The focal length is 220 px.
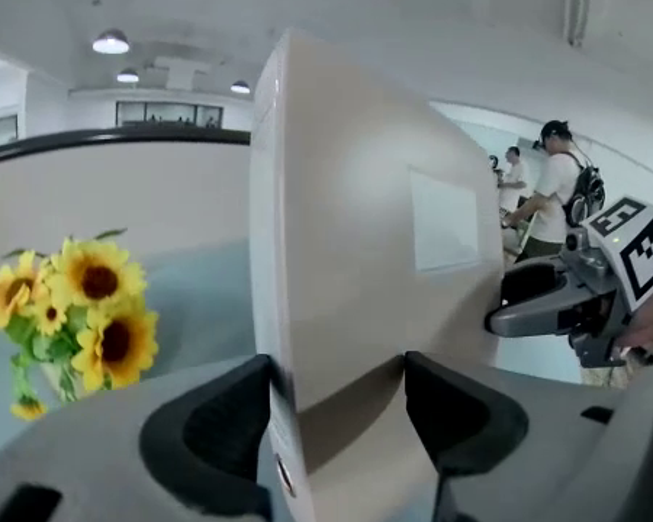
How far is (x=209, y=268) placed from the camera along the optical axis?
0.43 meters

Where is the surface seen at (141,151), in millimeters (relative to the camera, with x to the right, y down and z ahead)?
(-340, -194, 302)

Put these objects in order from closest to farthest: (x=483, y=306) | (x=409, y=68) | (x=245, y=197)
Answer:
(x=483, y=306), (x=245, y=197), (x=409, y=68)

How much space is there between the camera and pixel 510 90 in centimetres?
187.9

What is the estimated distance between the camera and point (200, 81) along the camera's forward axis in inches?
172.60

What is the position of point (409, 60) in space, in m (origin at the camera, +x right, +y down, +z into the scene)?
(1.374, -3.337, 2.654)

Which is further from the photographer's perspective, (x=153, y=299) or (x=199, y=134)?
(x=199, y=134)

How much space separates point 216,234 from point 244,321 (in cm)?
26.5

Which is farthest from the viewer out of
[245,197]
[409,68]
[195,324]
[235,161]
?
[409,68]

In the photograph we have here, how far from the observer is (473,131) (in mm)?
3678

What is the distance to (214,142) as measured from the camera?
391 mm

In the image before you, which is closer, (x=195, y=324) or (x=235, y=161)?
(x=195, y=324)

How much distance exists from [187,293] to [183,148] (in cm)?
27.7

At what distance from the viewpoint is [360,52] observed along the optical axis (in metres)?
3.16

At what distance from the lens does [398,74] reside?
9.540ft

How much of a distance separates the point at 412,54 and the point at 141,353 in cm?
453.2

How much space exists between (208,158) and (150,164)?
0.380 ft

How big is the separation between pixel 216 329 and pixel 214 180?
1.028 feet

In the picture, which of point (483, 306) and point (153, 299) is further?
point (153, 299)

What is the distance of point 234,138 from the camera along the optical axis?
0.42m

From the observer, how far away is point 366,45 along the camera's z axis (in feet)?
9.88

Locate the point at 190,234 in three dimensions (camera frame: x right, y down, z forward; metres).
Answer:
(-0.310, -0.058, 0.455)

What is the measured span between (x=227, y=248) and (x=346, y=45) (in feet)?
16.99
